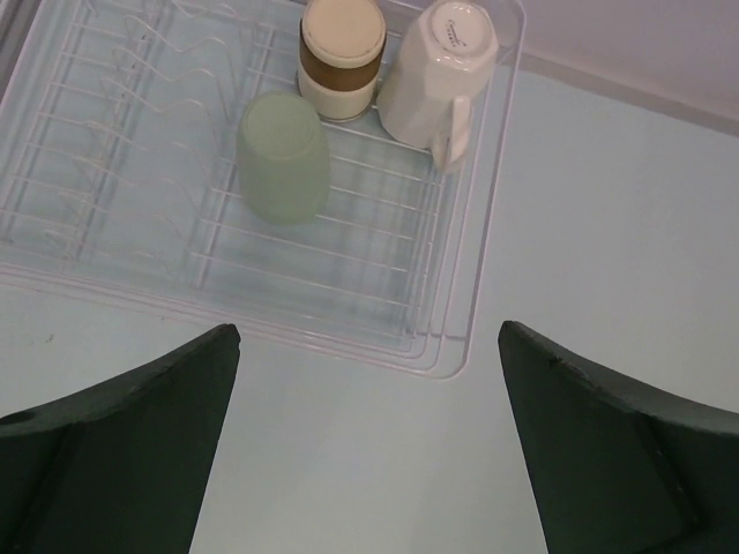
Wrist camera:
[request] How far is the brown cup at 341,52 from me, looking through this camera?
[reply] 341 mm
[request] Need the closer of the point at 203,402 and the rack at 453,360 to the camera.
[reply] The point at 203,402
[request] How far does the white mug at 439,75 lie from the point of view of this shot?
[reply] 334 mm
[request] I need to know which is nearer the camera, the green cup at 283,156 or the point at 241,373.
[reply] The green cup at 283,156
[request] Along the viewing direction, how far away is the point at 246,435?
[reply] 392 mm
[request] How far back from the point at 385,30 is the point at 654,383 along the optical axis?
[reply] 94 mm
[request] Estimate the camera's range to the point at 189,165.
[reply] 418 mm
